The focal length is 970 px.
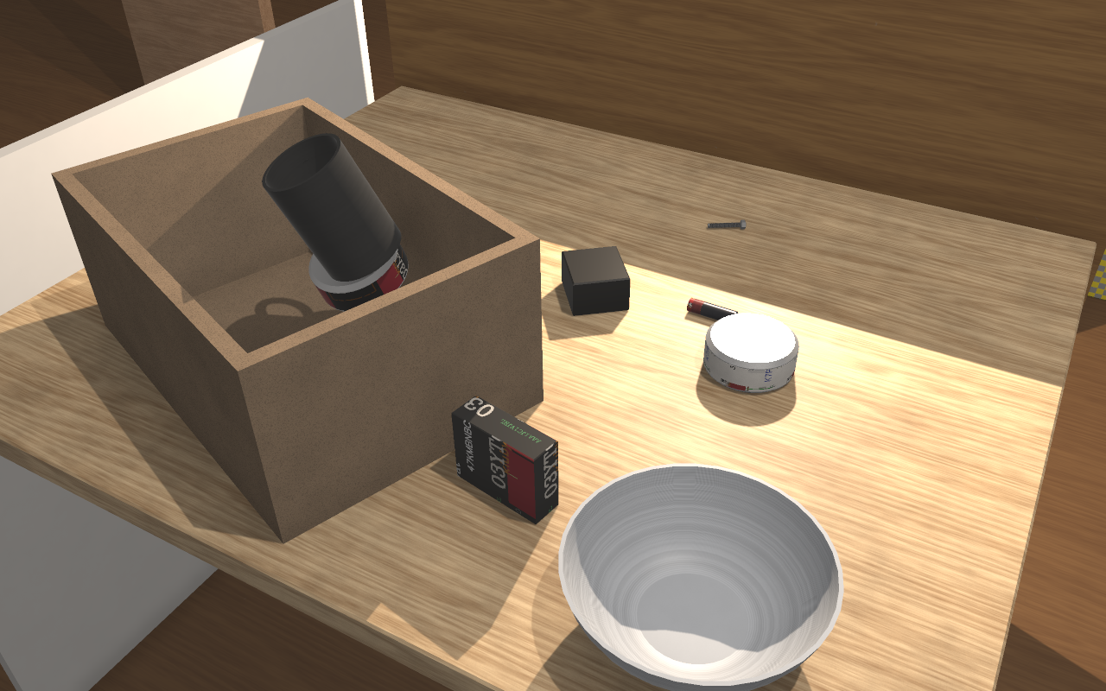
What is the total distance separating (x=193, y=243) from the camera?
38.82 inches

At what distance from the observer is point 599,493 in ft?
2.296

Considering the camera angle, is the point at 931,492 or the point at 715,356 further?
the point at 715,356

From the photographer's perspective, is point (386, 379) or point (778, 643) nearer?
point (778, 643)

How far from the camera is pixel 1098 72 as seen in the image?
995mm

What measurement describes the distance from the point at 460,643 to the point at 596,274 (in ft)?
1.388

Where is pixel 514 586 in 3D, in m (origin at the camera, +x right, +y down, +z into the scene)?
(-0.028, 0.177, 0.711)

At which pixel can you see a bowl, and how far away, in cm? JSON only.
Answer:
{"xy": [700, 577], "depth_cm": 71.1}

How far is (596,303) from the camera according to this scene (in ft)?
3.207

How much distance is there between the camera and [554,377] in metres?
0.904

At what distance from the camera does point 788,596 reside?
2.221 ft

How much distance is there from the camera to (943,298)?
1.001m

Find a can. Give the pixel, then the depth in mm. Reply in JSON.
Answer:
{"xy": [751, 352], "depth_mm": 874}

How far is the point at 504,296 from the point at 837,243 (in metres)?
0.482

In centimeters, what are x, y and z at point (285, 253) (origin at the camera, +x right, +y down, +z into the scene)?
(-29.3, -10.1, 106.4)

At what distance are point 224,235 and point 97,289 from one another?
135 millimetres

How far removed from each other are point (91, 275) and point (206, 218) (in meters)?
0.122

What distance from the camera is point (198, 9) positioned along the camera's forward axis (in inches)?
100.83

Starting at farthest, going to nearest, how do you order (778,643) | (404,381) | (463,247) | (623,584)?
(463,247) → (404,381) → (623,584) → (778,643)
